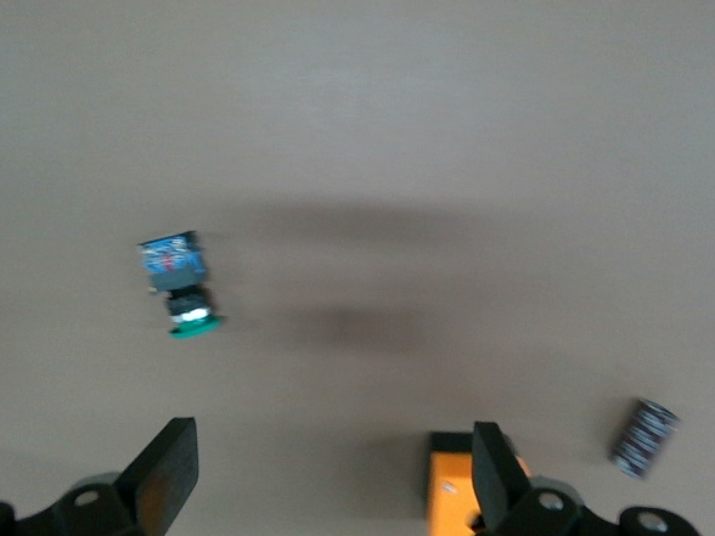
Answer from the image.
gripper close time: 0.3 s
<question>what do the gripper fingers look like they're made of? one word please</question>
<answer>plastic</answer>
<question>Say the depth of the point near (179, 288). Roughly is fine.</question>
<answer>355 millimetres</answer>
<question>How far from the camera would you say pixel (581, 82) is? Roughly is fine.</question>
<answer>343 millimetres</answer>
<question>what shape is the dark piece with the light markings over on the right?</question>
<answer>it's roughly rectangular.</answer>
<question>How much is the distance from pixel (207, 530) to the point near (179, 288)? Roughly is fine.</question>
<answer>245 millimetres</answer>
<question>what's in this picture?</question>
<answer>a pale grey surface with a small blue and black part with a green end, a dark piece with light markings, and an orange and black object, with black gripper fingers at the bottom edge.</answer>
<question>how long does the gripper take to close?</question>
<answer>it takes 0.3 s to close.</answer>
